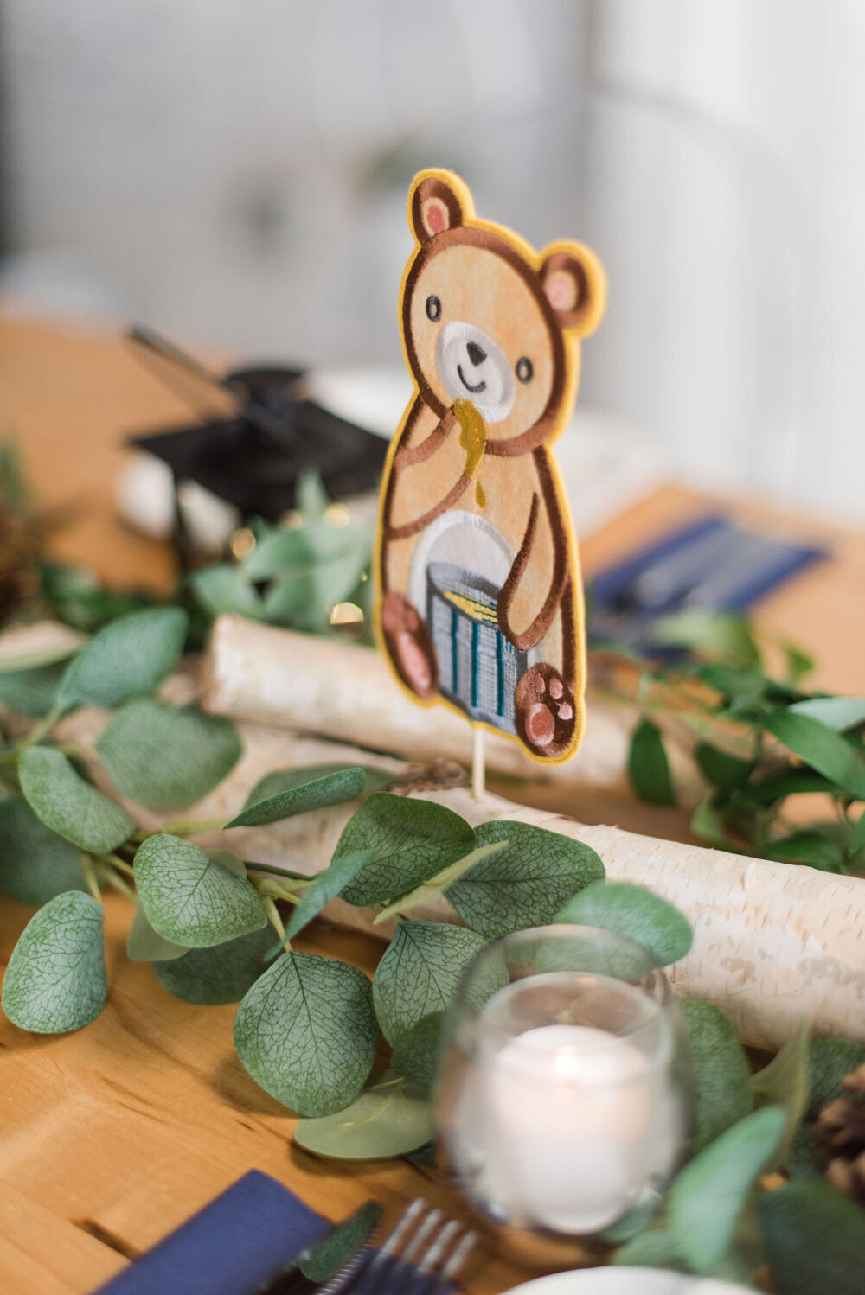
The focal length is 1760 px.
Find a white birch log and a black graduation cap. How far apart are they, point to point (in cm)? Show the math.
White birch log: at (385, 709), depth ≈ 51.6 cm
Black graduation cap: at (258, 436), depth ≈ 62.6 cm
Difference across the image ≈ 10.5 cm
Depth difference = 62.6 - 51.6 = 11.0 cm
Total distance = sqrt(difference across the image^2 + depth difference^2) = sqrt(10.5^2 + 11.0^2) = 15.2 cm
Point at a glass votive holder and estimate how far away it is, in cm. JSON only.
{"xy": [563, 1084], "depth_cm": 34.8}
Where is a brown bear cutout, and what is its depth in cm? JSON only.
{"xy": [484, 475], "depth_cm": 42.2}
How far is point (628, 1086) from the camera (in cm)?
34.8
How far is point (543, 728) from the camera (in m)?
0.436
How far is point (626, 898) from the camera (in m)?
0.382
